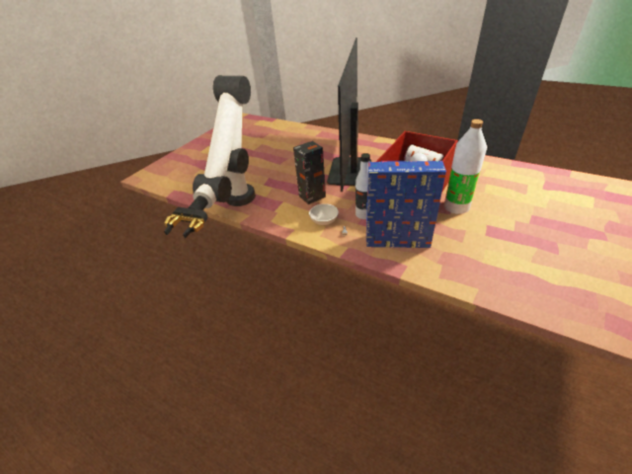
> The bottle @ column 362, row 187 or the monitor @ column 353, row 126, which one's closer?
Should be the bottle.
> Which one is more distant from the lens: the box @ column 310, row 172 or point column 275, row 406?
That would be point column 275, row 406.
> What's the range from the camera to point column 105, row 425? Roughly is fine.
Estimated at 5 ft.
